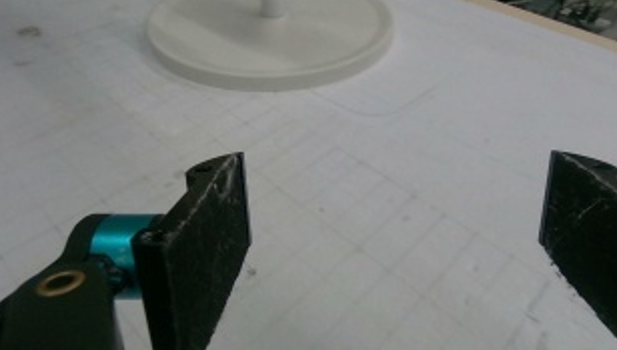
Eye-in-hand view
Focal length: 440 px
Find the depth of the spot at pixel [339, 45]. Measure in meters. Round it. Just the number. 0.33
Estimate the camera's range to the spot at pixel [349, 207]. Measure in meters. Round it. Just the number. 0.23
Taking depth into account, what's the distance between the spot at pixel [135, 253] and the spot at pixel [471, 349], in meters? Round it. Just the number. 0.15
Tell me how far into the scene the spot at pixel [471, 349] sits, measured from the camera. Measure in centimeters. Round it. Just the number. 17
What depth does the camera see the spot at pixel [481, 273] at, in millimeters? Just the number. 197
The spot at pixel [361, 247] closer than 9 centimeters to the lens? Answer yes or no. No.
